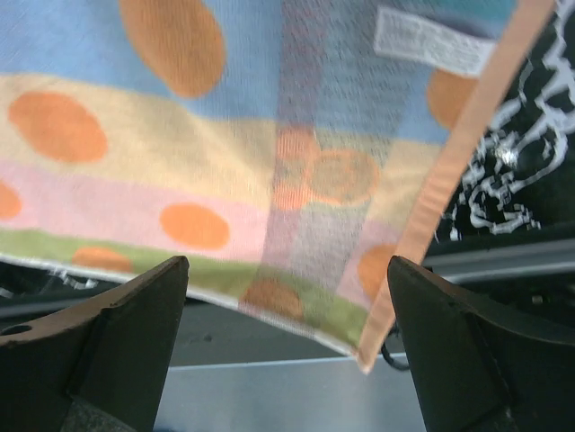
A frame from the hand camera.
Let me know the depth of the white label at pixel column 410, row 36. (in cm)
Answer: Depth: 14.6 centimetres.
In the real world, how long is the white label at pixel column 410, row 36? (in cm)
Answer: 5.1 centimetres or so.
